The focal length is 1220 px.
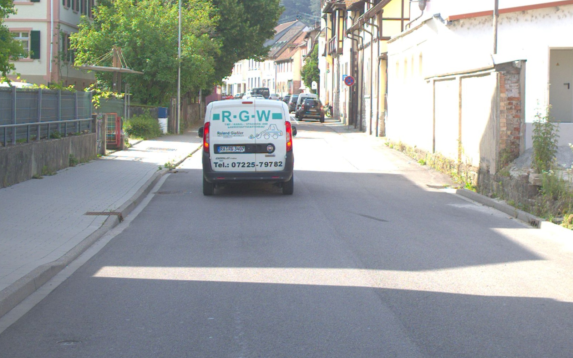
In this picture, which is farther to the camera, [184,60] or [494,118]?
[184,60]

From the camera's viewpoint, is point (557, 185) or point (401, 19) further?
point (401, 19)

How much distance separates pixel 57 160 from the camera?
26367mm

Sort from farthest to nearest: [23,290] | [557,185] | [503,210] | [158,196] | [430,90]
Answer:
[430,90], [158,196], [503,210], [557,185], [23,290]

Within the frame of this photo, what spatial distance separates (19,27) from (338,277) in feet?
189

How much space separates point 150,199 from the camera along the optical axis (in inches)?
864

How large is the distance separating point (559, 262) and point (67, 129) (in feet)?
54.9

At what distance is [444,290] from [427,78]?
2558cm

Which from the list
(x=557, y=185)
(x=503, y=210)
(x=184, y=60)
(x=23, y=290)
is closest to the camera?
(x=23, y=290)

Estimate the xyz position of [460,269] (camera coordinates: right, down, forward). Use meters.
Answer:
(1.93, 1.00, 13.53)

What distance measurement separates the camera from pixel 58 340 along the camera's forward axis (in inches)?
359

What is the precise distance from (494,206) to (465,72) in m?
6.75

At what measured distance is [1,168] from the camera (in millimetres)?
21258

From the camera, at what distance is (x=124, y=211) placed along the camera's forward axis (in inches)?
758

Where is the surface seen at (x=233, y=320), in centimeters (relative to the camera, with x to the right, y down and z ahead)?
(-43, 114, 995)

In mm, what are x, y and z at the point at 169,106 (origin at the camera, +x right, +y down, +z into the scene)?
(-5192, -3188, 54161)

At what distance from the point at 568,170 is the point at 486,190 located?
9.44 feet

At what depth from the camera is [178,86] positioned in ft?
184

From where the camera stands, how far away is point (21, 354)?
28.2 ft

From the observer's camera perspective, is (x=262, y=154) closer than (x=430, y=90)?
Yes

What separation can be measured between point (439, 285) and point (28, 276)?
4.04 metres

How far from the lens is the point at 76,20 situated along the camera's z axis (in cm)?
6905

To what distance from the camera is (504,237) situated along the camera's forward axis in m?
17.3
